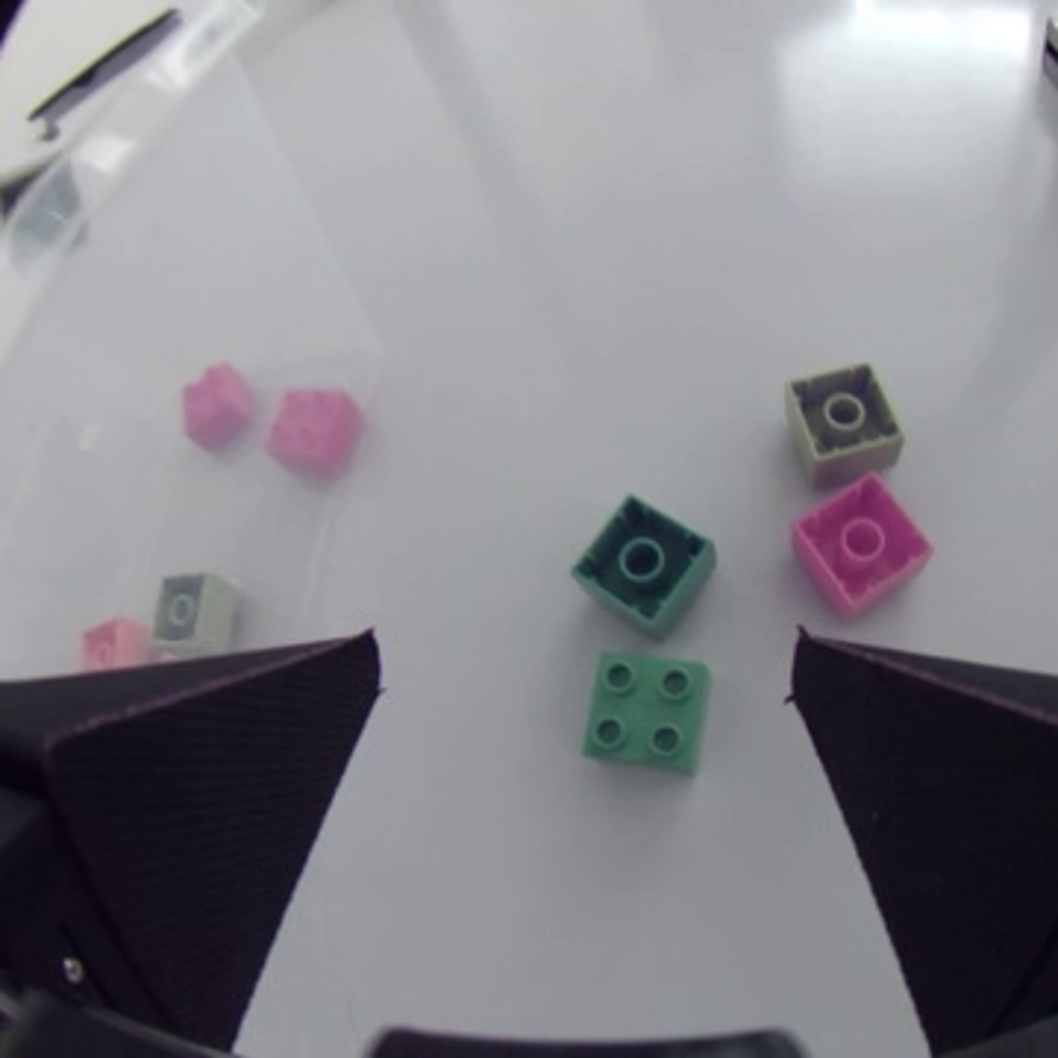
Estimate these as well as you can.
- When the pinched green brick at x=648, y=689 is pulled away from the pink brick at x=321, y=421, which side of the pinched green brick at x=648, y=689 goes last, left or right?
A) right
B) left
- B
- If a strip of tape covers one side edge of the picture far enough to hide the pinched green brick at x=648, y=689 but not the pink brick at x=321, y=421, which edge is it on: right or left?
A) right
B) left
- A
